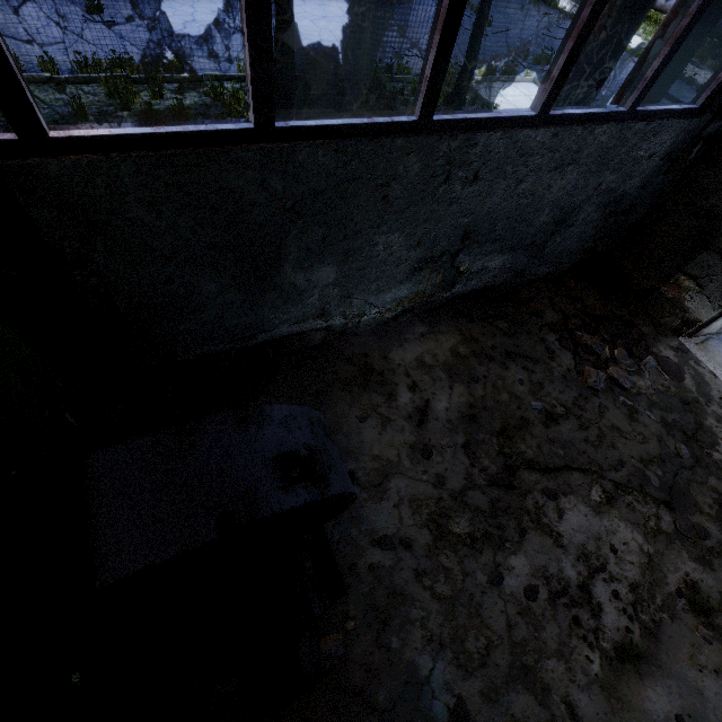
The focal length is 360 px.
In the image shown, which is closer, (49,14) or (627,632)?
(627,632)

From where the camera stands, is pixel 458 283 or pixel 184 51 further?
pixel 184 51

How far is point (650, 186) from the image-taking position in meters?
5.23

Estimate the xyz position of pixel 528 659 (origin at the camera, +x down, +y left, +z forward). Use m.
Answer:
(2.74, -1.54, 3.32)

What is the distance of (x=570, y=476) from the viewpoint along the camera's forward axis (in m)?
4.38

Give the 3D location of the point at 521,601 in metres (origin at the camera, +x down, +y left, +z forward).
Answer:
(2.38, -1.59, 3.56)

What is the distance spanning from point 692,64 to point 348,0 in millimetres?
16619

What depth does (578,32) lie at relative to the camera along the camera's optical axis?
2.87m

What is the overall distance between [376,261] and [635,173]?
381 centimetres

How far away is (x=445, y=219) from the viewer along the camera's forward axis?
392cm

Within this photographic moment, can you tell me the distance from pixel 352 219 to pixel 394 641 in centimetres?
385

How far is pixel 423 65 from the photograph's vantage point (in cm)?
266

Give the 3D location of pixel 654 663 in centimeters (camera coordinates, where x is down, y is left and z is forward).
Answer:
(290, -281, 346)

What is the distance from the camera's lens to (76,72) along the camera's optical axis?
7.84 m

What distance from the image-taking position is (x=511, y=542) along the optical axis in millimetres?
3857

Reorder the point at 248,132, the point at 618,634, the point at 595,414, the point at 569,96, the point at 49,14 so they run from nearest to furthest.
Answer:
the point at 248,132
the point at 618,634
the point at 595,414
the point at 569,96
the point at 49,14

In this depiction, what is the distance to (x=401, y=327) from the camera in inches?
206

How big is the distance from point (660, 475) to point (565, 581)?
2073 millimetres

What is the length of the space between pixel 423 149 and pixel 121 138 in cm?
222

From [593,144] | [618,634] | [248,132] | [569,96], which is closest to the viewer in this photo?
[248,132]

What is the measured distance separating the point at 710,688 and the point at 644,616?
2.32ft

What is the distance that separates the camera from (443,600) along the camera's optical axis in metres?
3.46

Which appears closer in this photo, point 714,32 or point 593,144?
point 593,144
